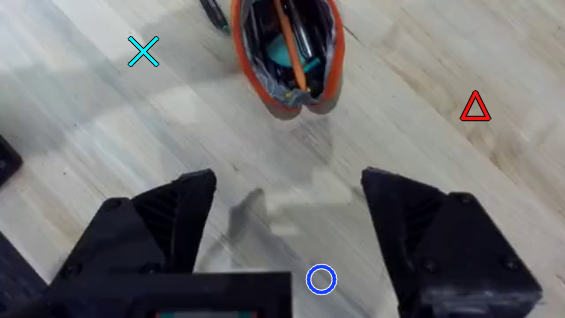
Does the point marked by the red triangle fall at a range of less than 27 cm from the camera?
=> no
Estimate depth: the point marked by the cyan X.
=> ~38.6 cm
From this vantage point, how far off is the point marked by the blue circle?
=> ~35.6 cm
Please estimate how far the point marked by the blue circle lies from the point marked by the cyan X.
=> ~33.6 cm
